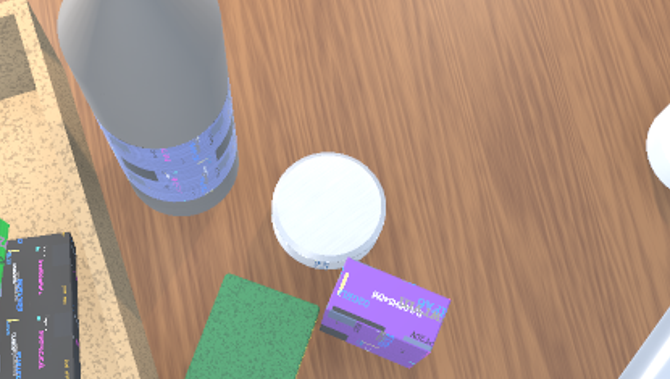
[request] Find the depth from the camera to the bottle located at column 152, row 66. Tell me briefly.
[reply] Approximately 469 mm.
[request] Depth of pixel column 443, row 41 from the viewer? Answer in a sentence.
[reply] The camera is 760 mm from pixel column 443, row 41.
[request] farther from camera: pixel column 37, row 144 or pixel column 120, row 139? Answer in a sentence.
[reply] Pixel column 37, row 144 is the more distant one.
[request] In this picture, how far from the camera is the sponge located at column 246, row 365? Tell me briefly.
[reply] Roughly 636 mm from the viewpoint.
